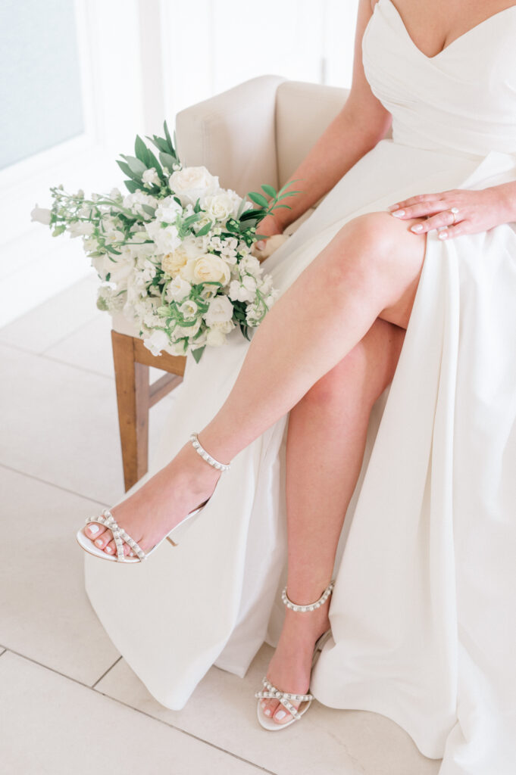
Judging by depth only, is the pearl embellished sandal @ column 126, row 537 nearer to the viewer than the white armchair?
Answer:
Yes
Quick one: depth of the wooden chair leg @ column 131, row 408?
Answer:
220 cm
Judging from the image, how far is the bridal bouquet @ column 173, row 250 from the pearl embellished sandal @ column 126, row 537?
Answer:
42 cm
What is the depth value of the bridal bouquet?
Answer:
180 cm
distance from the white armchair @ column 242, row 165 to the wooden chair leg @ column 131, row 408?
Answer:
47 cm
